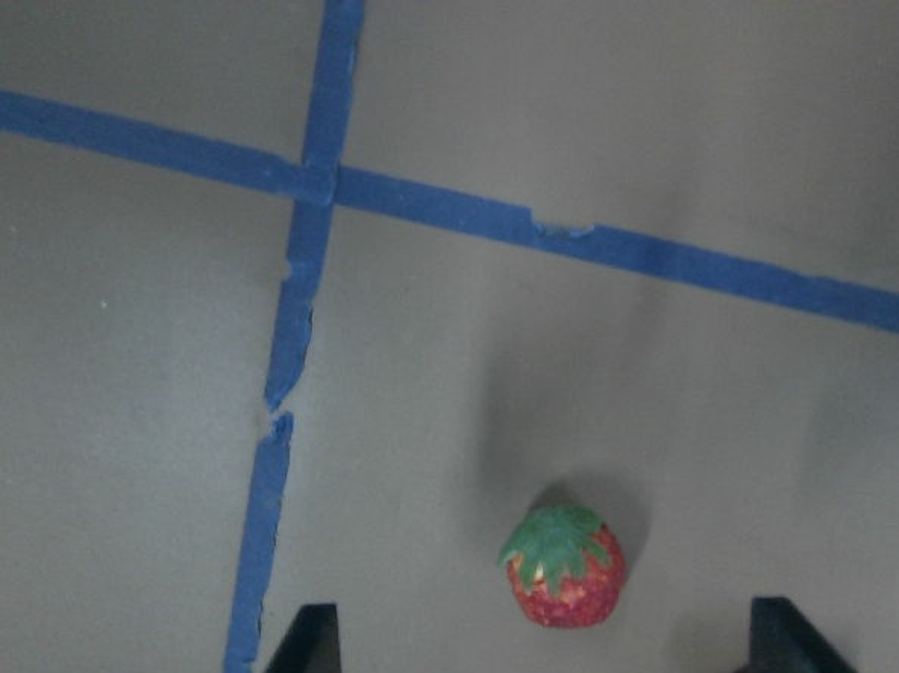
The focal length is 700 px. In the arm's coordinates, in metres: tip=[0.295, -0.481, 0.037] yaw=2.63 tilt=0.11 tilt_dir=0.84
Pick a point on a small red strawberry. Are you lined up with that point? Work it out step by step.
Small red strawberry: pixel (561, 557)
Going straight down, the gripper lands at: (537, 578)
Error right in the image: about 0.006 m
Error up in the image: about 0.005 m
Image right, in the arm's axes = (cos(yaw), sin(yaw)) = (cos(2.63), sin(2.63)) = (-0.872, 0.490)
Image up, in the arm's axes = (-sin(yaw), cos(yaw)) = (-0.490, -0.872)
Move = error right * image right + error up * image up = 0.006 * (-0.872, 0.490) + 0.005 * (-0.490, -0.872) = (-0.008, -0.001) m
Goal = tip + move = (0.295, -0.481) + (-0.008, -0.001) = (0.287, -0.482) m
Length of the move = sqrt((-0.008)^2 + (-0.001)^2) = 0.008 m
Lined up (within 0.02 m)? 0.008 < 0.02, so yes
